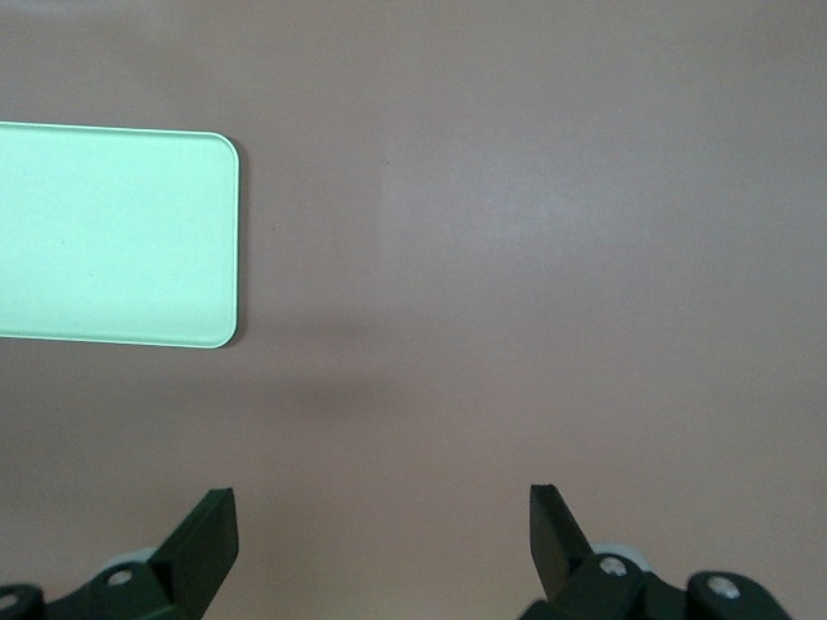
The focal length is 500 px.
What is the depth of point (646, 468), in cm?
64.4
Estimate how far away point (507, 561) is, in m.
0.661
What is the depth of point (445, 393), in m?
0.639
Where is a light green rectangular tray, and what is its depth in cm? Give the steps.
Pixel: (118, 233)
Edge pixels: (112, 342), (123, 128)
Size in the image = √((123 − 112)² + (342 − 128)²) = 214 px
Real size ≈ 26.8 cm
Depth = focal length × real size ÷ size in the image = 500 × 26.8 ÷ 214 = 62.6 cm
